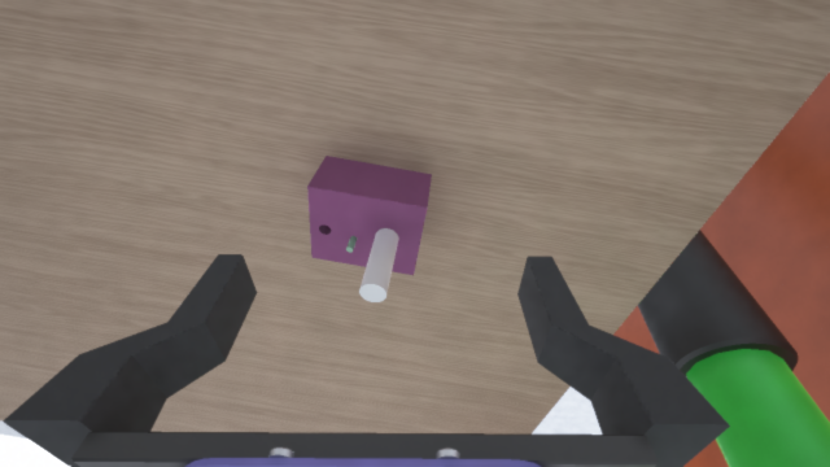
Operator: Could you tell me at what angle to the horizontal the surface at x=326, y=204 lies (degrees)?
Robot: 0
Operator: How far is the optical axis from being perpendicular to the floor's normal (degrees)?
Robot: 50
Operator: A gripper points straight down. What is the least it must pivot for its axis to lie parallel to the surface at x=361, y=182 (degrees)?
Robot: 0
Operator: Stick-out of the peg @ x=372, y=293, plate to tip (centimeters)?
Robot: 5
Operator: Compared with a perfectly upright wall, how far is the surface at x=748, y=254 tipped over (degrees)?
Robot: 0
